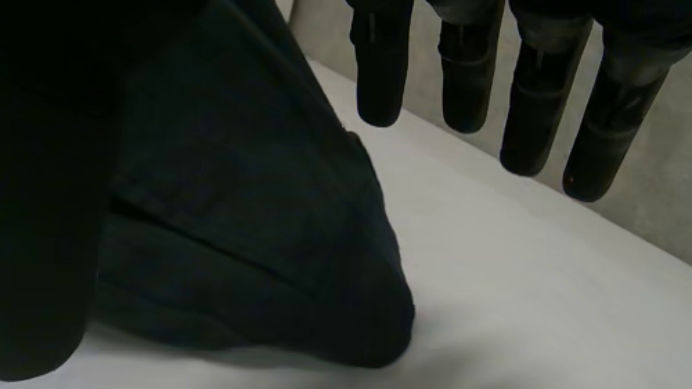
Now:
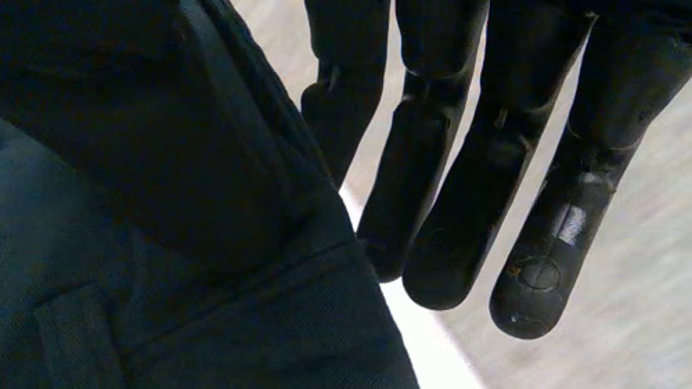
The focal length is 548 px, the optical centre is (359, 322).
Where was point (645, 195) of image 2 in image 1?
out of view
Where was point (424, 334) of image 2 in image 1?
[672, 269]
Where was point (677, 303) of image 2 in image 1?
out of view
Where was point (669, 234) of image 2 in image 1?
out of view
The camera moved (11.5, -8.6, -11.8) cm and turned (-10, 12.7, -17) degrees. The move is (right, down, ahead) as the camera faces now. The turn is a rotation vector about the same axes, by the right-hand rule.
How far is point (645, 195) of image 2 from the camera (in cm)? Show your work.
Match in image 1: out of view, so can't triangulate
Depth by eye ≈ 57.4 cm
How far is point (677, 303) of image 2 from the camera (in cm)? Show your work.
Match in image 1: out of view, so can't triangulate
Depth by eye ≈ 57.0 cm
